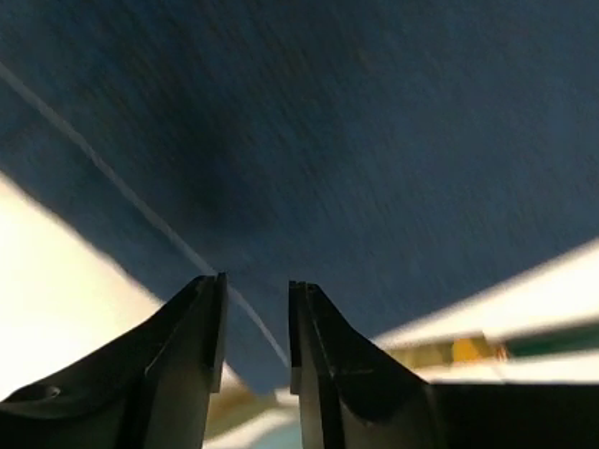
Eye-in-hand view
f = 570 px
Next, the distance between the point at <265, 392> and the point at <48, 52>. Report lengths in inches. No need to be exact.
It comes to 6 in.
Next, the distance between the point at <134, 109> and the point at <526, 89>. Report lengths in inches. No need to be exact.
It comes to 4 in.
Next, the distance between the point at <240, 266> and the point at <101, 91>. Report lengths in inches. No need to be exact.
It comes to 3 in.
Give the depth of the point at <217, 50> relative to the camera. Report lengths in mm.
120 mm, roughly.
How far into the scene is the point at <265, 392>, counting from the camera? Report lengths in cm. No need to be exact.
Approximately 23 cm.
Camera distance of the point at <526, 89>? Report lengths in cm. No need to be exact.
Around 15 cm.
